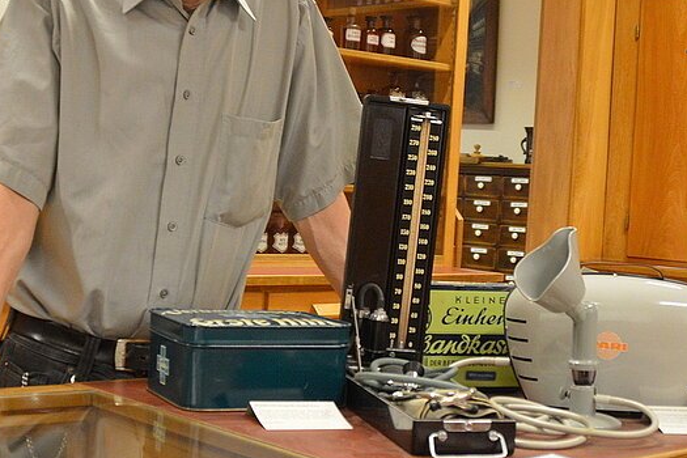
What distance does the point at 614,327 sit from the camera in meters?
1.73

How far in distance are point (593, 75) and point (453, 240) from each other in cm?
154

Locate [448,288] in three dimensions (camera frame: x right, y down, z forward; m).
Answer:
(0.15, 0.09, 1.82)

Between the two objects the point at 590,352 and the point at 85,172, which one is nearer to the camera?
the point at 590,352

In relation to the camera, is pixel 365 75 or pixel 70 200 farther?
pixel 365 75

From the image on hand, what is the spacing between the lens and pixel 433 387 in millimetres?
1513

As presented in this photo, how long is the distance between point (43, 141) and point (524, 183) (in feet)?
18.0

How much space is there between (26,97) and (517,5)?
6.41m

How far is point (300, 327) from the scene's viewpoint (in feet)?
4.98

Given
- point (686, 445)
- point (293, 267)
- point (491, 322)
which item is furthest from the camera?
point (293, 267)

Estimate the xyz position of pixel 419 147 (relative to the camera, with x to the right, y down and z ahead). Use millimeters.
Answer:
(99, -106, 1641)

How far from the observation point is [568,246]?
1.64 m

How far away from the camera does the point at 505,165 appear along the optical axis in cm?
720

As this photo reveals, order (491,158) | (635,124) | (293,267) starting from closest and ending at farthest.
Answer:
(293,267) → (635,124) → (491,158)

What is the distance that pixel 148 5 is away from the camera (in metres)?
1.95

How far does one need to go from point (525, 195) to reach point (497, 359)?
17.7 feet

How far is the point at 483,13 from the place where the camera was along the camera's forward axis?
810cm

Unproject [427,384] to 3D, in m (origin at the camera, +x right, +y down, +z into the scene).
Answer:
(0.10, 0.18, 1.51)

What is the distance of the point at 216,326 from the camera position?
58.7 inches

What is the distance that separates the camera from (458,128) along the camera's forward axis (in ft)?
16.3

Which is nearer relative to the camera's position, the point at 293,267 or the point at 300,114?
the point at 300,114

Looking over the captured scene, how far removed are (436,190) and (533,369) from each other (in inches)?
10.9

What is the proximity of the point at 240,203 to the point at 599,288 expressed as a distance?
602 millimetres
